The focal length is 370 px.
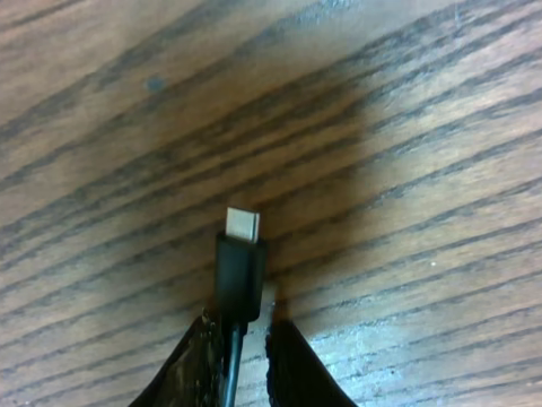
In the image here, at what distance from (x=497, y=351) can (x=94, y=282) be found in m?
0.107

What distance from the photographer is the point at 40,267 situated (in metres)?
0.093

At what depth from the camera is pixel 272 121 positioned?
81mm

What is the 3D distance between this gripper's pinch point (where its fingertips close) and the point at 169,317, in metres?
0.023

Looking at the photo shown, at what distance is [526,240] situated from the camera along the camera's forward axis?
8.8cm

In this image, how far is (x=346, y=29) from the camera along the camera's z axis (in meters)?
0.076

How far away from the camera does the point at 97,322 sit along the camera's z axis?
0.321 ft

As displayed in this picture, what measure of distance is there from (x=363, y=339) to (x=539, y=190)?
0.178ft

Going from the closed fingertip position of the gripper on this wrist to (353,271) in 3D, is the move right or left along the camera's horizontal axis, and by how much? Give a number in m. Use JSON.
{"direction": "right", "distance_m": 0.025}

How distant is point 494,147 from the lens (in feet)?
0.270

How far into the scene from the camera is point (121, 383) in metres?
0.104

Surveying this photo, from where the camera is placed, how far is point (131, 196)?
87 millimetres

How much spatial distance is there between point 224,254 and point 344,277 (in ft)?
0.101

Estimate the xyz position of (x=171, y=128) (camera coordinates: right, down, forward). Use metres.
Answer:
(-0.023, -0.017, 0.082)

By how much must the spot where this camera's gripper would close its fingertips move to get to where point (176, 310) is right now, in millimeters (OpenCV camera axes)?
(-20, -6, 1)

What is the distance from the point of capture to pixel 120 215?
0.089m

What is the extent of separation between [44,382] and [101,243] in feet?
0.167

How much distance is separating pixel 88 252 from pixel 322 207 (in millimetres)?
60

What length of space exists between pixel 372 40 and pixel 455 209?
1.68 inches

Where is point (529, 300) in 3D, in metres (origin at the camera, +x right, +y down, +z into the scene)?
(0.063, 0.024, 0.093)

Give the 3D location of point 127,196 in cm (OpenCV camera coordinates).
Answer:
(-3.5, -0.2, 8.7)
